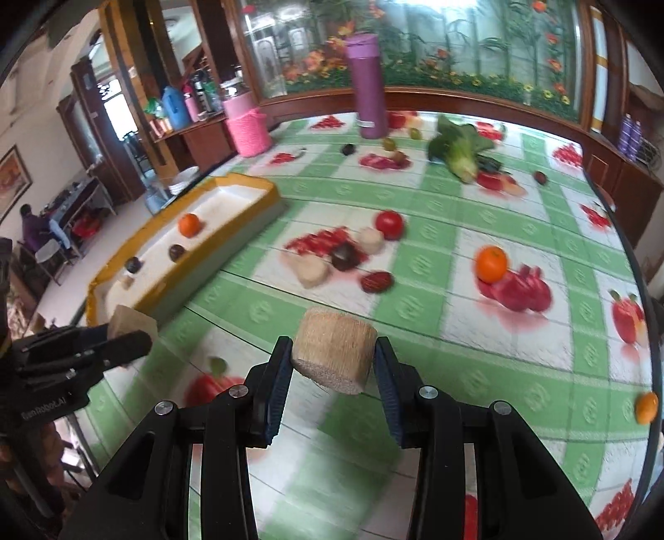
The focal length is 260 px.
**What is the Euclidean distance between the dark fruit seen at 345,256 and the pink-sleeved jar seen at 248,125 in inches? Number only.**
16.0

**will need to grip the dark fruit seen at 345,256, how wide is it
Measure in inches. Number only.**
1.1

**From where the camera stands, is the dark fruit seen at 345,256 or the purple flask seen at 368,87 closer?**
dark fruit

**Of the two, the tomato seen at 389,224 and the pink-sleeved jar seen at 248,125, which is closest to the camera?**
tomato

**What is the distance between the camera and the red date seen at 377,281 in inches? Number only.**
8.4

